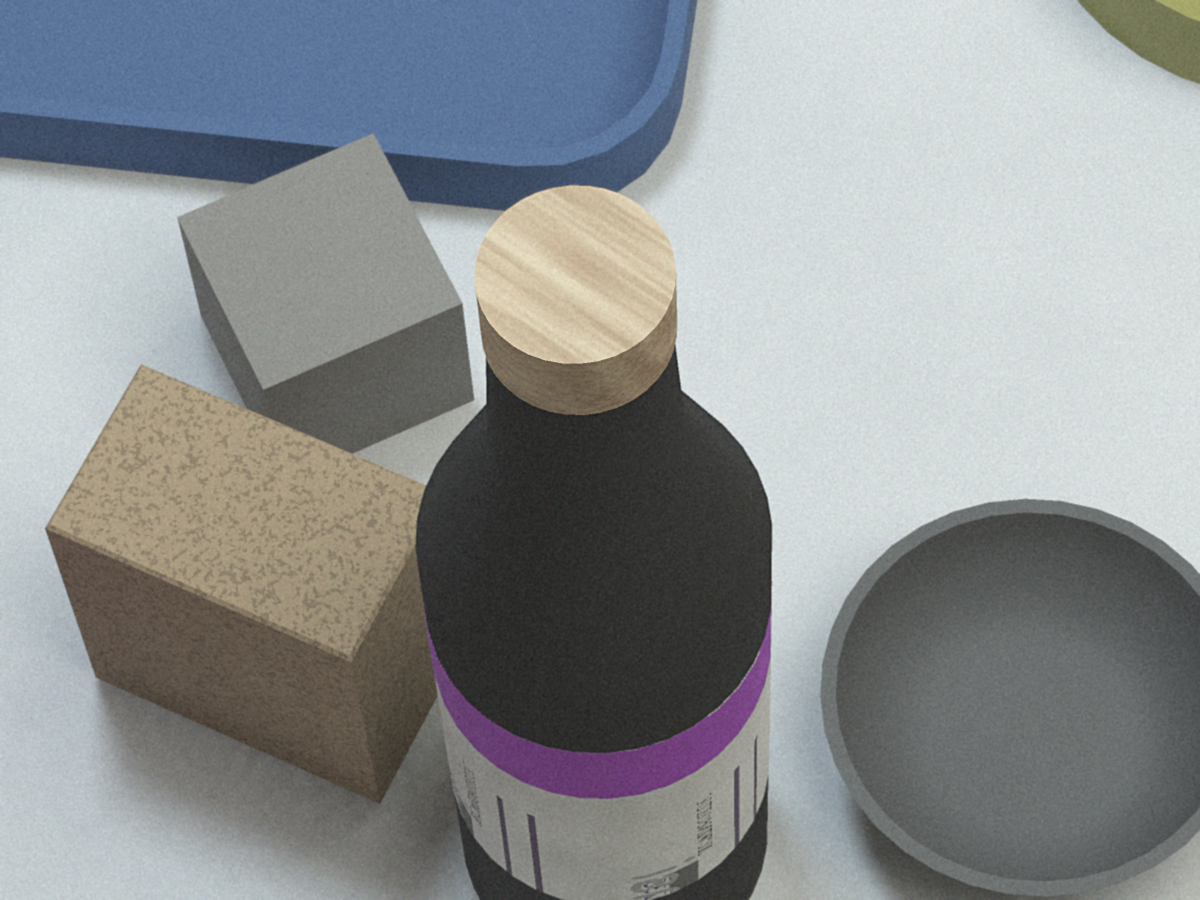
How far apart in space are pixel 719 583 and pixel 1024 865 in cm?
15.2

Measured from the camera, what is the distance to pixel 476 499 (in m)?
0.702

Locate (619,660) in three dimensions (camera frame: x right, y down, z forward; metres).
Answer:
(0.003, 0.034, 0.712)

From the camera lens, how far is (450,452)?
2.378 ft

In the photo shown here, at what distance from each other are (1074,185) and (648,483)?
0.256 m

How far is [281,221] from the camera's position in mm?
868

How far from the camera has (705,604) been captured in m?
0.713

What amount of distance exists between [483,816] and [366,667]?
37 mm

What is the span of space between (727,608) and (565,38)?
0.799 ft

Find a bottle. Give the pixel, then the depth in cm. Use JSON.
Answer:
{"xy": [597, 581], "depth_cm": 69.8}

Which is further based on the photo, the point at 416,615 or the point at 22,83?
the point at 22,83

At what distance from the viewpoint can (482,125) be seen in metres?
0.922

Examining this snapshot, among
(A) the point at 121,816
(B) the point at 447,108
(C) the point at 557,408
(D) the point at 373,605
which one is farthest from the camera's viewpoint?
(B) the point at 447,108

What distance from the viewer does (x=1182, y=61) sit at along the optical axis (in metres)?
0.920

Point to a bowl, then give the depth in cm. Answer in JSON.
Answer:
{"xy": [1022, 697], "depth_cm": 86.1}

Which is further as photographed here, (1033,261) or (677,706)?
(1033,261)

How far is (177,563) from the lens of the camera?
803mm

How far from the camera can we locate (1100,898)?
846 mm

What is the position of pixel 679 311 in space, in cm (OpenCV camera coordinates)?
(1.6, -2.9, 90.5)
